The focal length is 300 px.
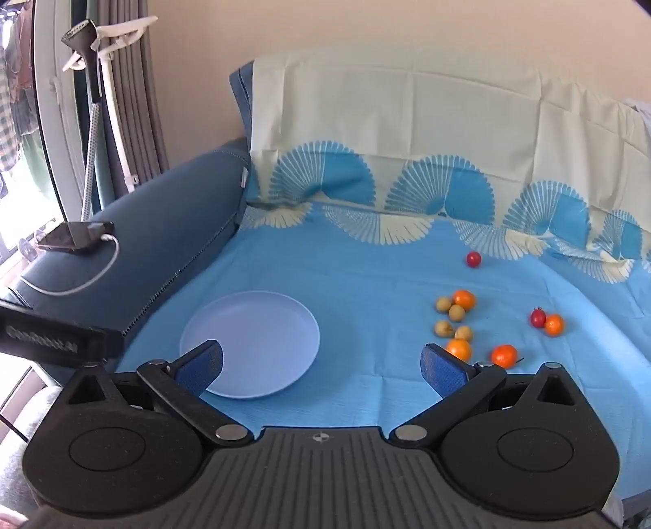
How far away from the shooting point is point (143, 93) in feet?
2.545

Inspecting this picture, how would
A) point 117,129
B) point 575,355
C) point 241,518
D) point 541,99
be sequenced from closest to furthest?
point 241,518 → point 575,355 → point 541,99 → point 117,129

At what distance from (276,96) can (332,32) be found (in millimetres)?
233

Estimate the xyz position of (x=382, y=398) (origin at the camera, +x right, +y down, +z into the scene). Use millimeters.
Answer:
(70, 149, 338)

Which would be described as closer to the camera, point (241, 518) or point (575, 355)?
point (241, 518)

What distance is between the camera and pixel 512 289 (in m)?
0.500

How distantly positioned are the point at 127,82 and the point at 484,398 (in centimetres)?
115.7

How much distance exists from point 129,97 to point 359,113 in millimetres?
778

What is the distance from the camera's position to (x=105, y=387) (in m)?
0.063

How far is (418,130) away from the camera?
601mm

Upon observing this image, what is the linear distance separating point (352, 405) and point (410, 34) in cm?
78.0

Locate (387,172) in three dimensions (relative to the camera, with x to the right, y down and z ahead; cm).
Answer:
(14.8, -23.5, 67.4)

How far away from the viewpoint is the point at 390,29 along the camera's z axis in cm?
55.0

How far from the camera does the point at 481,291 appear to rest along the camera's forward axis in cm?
49.3

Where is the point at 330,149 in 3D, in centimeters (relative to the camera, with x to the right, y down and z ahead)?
(1.6, -28.9, 67.3)

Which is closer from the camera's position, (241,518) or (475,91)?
(241,518)

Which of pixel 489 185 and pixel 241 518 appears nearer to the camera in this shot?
pixel 241 518

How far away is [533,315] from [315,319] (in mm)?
374

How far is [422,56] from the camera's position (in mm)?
508

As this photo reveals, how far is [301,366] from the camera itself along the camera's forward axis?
1.175ft

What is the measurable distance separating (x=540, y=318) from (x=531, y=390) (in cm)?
47.9

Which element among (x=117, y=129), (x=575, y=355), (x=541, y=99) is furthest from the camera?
(x=117, y=129)

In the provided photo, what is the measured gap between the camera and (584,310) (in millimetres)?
452
